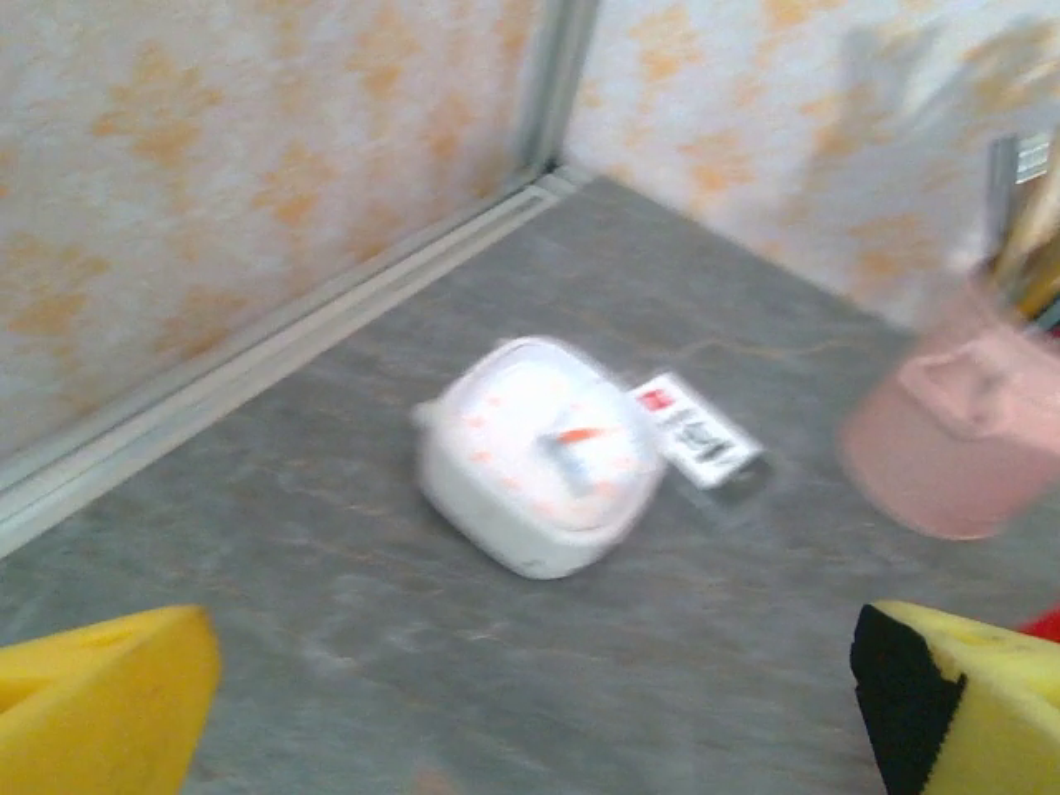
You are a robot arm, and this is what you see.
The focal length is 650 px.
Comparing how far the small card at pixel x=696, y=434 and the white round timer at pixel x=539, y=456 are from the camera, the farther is the small card.
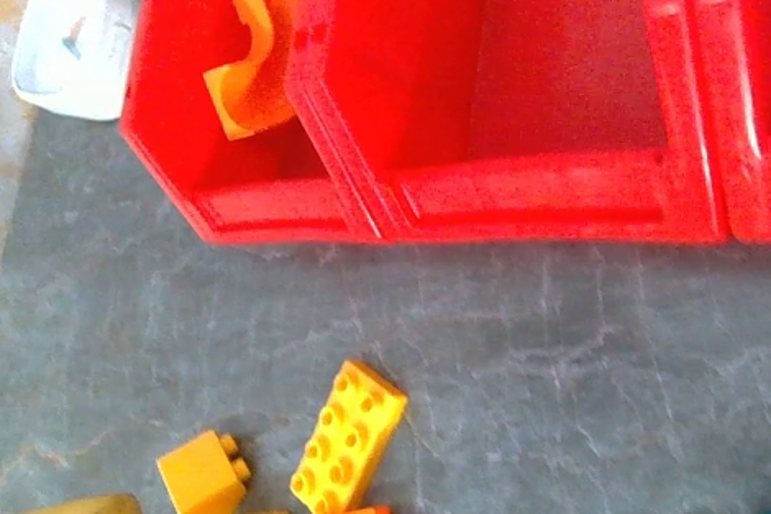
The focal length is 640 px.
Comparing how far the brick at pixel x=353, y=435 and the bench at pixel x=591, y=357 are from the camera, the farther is the brick.
